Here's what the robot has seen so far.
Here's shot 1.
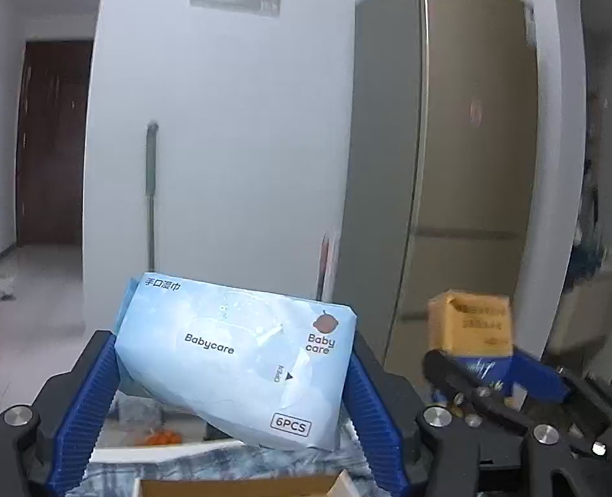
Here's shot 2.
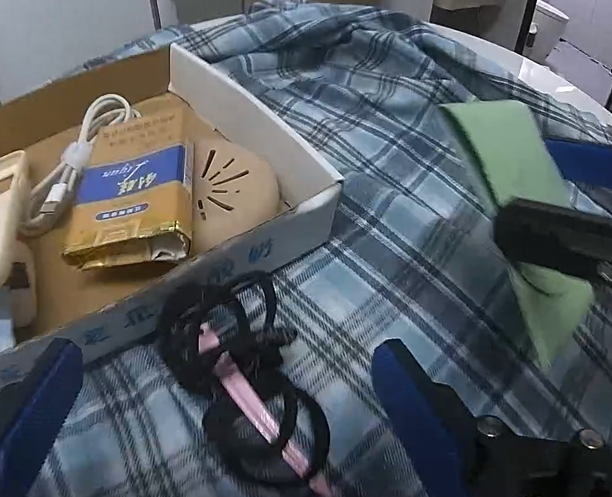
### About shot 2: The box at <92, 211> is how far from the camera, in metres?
Close to 0.16 m.

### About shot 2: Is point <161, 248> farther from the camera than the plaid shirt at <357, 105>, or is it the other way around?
That would be the plaid shirt at <357, 105>.

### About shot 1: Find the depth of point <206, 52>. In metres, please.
It's about 1.22 m away.

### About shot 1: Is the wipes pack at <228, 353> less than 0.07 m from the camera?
No.

